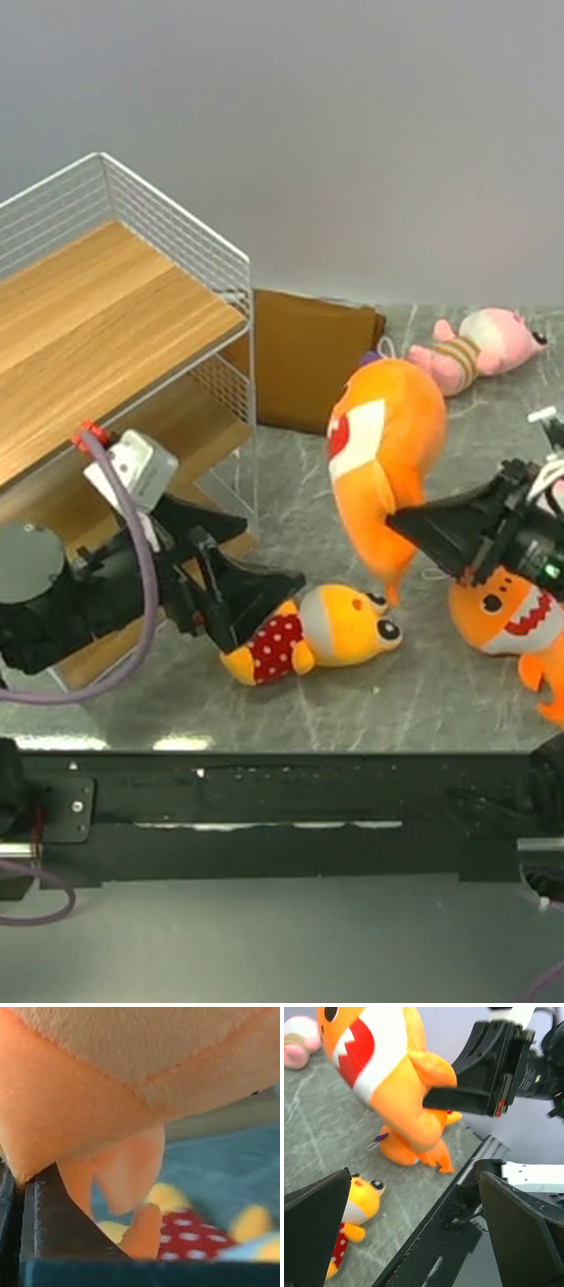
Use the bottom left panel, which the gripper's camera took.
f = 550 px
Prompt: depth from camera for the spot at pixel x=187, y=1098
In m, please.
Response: About 0.118 meters.

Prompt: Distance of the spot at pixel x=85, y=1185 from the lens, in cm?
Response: About 13.3 centimeters.

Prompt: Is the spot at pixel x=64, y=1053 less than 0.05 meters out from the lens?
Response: No.

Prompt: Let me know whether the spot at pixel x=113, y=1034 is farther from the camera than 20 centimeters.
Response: No.

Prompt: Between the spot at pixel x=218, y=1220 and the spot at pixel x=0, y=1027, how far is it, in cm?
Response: About 39.4 centimeters.

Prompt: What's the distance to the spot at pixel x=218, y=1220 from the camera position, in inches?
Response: About 18.8 inches.

